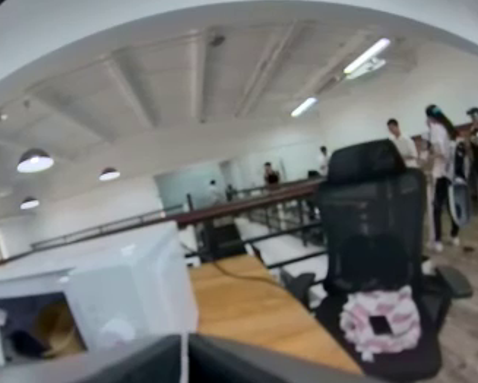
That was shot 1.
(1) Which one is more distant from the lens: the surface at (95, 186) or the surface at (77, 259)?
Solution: It would be the surface at (95, 186).
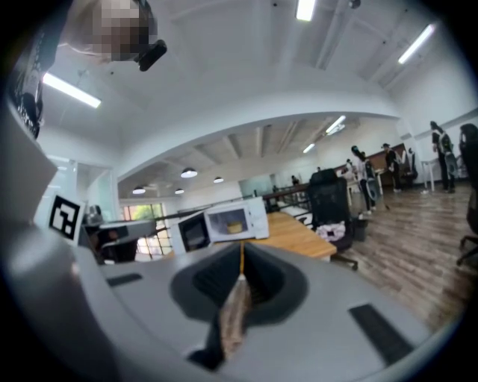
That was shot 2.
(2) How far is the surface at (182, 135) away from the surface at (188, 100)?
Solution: Looks like 0.80 meters.
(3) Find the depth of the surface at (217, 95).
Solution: Roughly 1.76 meters.
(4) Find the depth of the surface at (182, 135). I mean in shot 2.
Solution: 1.79 meters.
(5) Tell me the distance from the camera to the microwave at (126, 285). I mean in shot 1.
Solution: Looks like 0.19 meters.
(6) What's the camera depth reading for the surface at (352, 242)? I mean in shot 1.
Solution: Roughly 1.01 meters.
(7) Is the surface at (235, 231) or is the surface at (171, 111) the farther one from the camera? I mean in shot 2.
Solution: The surface at (171, 111) is deeper.
